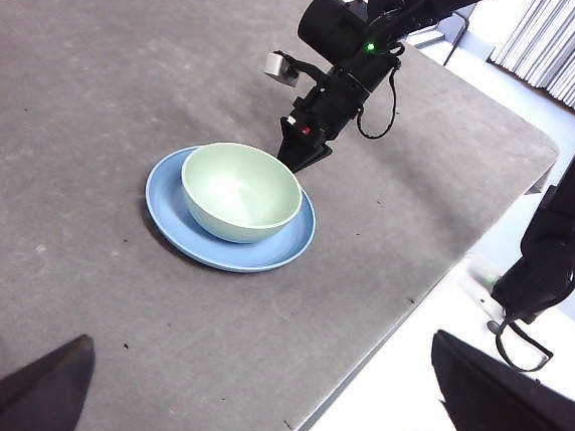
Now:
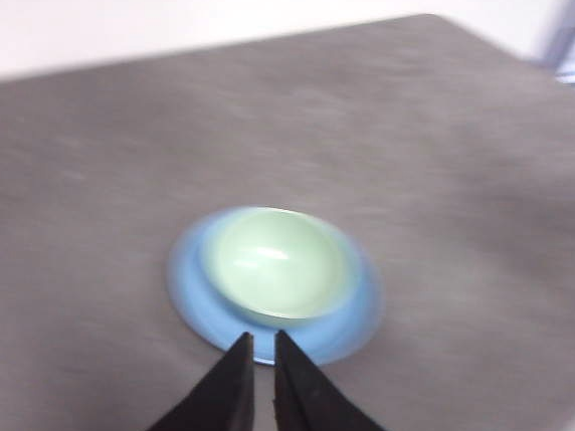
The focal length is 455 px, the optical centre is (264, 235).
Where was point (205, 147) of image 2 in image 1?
[40, 103]
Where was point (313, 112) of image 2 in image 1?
[161, 67]
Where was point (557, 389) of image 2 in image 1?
[382, 316]
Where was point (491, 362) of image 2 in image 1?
[329, 300]
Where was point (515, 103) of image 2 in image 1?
hidden
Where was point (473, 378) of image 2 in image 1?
[314, 315]
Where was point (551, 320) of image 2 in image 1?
[378, 259]
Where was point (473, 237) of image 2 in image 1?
[316, 190]
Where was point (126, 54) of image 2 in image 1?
out of view
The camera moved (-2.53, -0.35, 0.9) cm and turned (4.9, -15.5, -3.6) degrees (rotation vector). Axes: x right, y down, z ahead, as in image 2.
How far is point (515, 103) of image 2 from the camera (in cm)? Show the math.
Same point in image 1: hidden, so can't triangulate
Depth by eye: about 84.5 cm
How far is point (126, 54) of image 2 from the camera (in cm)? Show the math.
Same point in image 1: out of view, so can't triangulate
Depth by eye: about 80.8 cm
